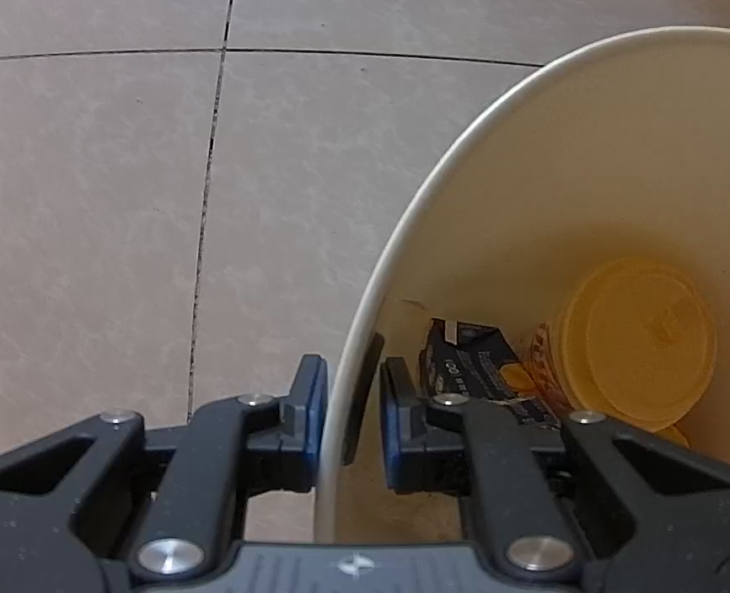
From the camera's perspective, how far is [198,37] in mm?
433

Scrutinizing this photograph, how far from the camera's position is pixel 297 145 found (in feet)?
1.390

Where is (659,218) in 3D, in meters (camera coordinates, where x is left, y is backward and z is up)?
(-0.119, -0.237, 0.029)

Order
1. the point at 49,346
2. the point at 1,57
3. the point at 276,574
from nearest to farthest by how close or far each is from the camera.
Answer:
the point at 276,574
the point at 49,346
the point at 1,57

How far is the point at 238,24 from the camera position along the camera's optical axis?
1.439ft

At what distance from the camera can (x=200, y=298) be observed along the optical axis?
0.397 m

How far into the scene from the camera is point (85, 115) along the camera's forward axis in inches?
16.28

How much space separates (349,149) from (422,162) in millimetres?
51

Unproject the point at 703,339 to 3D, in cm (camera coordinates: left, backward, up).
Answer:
(-15.7, -26.6, -2.4)

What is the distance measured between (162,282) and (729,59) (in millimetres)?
345

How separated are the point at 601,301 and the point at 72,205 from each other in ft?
1.111

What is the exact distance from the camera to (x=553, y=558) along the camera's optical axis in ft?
0.217

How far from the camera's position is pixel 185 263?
15.78 inches

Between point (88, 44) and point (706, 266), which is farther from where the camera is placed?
point (88, 44)

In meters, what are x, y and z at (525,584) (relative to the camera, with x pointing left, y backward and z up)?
(-0.018, -0.064, -0.033)

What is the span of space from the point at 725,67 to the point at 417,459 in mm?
143

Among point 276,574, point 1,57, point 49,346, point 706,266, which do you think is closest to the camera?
point 276,574

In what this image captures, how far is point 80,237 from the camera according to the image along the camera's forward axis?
0.397 m

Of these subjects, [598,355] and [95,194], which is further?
[95,194]

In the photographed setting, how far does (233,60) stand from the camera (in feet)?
1.417

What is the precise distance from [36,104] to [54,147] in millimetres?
43

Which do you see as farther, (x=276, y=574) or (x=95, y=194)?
(x=95, y=194)

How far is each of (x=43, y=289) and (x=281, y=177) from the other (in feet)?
0.593
